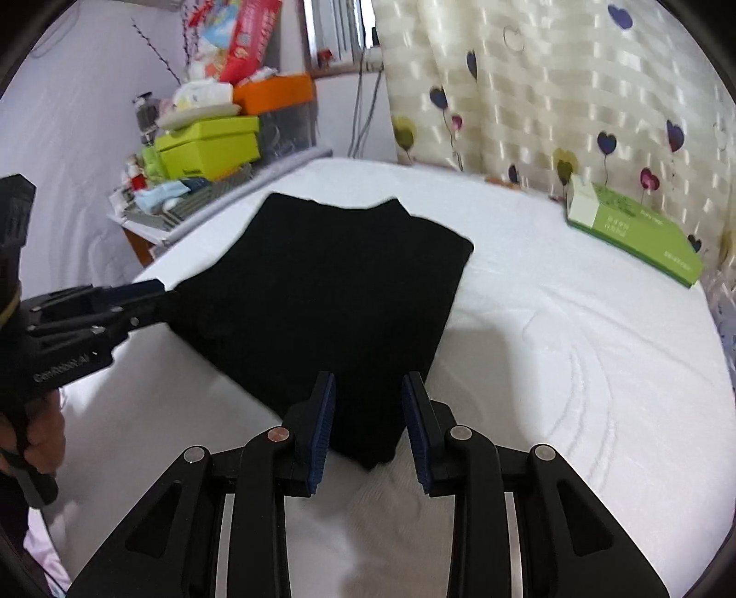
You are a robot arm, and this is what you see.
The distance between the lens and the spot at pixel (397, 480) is 129 mm.
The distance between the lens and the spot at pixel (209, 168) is 439 mm.
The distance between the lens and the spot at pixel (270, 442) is 71 mm.
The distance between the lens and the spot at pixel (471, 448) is 68 mm.
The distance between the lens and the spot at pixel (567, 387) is 152 mm.
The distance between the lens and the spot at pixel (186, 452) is 63 mm.
